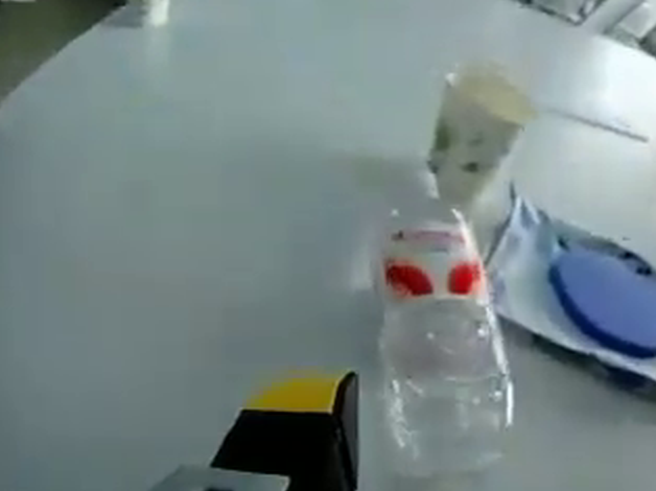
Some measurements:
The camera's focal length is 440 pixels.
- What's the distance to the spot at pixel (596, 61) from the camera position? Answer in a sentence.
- The camera is separated from the spot at pixel (596, 61) by 68.9 cm.
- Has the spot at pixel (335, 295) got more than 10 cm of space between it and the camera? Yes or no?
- yes
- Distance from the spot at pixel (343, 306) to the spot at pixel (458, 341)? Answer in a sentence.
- The 3D distance between the spot at pixel (458, 341) and the spot at pixel (343, 306) comes to 8.1 cm.
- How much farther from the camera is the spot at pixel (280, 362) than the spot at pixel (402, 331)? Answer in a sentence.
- From the viewpoint, the spot at pixel (280, 362) is farther than the spot at pixel (402, 331) by approximately 3.1 cm.
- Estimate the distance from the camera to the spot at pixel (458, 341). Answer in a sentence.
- Measured from the camera, the spot at pixel (458, 341) is 17.5 cm away.
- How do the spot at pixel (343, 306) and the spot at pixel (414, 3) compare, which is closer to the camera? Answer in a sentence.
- Measured from the camera, the closer of the spot at pixel (343, 306) and the spot at pixel (414, 3) is the spot at pixel (343, 306).
